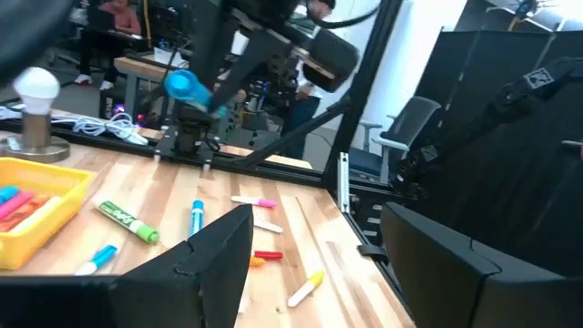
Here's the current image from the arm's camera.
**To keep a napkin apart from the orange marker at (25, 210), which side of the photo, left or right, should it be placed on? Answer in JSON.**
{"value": "right"}

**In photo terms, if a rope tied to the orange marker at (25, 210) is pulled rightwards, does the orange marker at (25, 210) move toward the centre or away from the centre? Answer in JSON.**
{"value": "toward the centre"}

